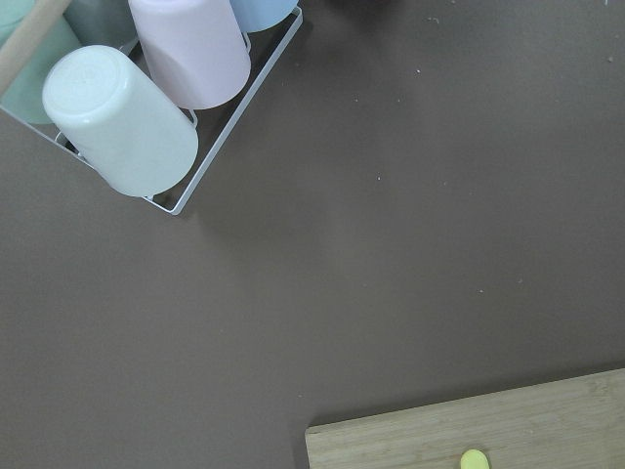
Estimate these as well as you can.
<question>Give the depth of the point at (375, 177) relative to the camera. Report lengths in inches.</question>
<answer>Maybe 16.3 in.</answer>
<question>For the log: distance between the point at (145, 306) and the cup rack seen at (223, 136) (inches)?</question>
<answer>6.6 in or so.</answer>
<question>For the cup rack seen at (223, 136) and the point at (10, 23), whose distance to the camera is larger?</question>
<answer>I think the cup rack seen at (223, 136).</answer>
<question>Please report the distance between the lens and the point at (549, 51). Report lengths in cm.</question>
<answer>It's about 42.7 cm away.</answer>
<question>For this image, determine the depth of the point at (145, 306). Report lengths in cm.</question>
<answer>Maybe 40.4 cm.</answer>
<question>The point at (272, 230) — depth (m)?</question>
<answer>Somewhere near 0.410 m.</answer>
